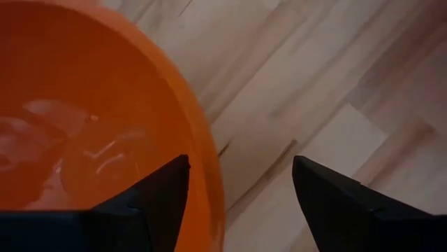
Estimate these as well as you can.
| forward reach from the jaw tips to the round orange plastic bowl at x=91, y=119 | 8.5cm |
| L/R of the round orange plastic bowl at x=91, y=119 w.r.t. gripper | left |
